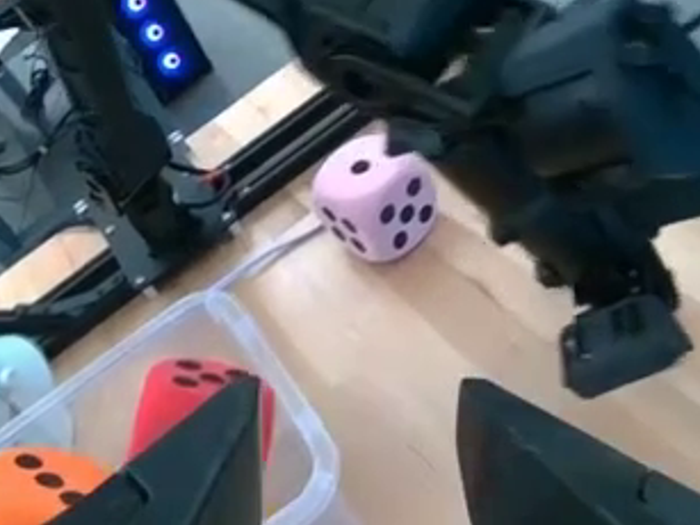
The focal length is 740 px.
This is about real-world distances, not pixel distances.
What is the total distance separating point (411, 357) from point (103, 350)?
0.312 metres

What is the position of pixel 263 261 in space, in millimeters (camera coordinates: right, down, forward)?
(-84, -1, 715)

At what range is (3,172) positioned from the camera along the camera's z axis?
2361 mm

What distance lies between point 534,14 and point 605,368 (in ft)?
0.585

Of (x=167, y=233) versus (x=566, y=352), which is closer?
(x=566, y=352)

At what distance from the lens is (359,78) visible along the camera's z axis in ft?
1.263

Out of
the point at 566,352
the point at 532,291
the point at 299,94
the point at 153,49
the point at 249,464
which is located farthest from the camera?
the point at 153,49

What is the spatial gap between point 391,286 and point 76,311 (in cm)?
31.7

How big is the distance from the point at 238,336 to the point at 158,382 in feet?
0.181

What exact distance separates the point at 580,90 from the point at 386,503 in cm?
30.7

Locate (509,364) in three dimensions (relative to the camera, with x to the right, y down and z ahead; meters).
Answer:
(0.115, 0.074, 0.548)

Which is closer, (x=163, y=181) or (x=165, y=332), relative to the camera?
(x=165, y=332)

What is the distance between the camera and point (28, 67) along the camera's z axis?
2.703 m

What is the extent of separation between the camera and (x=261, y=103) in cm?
89.2

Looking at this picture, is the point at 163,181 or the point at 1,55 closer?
the point at 163,181

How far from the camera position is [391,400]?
56.4 cm

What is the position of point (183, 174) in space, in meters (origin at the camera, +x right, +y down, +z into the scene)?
(-0.172, -0.090, 0.760)

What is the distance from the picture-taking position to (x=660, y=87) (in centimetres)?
33.8

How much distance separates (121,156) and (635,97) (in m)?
0.441

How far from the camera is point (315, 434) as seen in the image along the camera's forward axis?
0.387 metres

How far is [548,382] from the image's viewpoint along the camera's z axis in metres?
0.527

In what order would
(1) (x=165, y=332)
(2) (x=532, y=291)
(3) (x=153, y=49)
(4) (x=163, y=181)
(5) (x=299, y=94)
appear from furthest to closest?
(3) (x=153, y=49) > (5) (x=299, y=94) > (4) (x=163, y=181) > (2) (x=532, y=291) > (1) (x=165, y=332)

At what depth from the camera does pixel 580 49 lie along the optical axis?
1.100ft
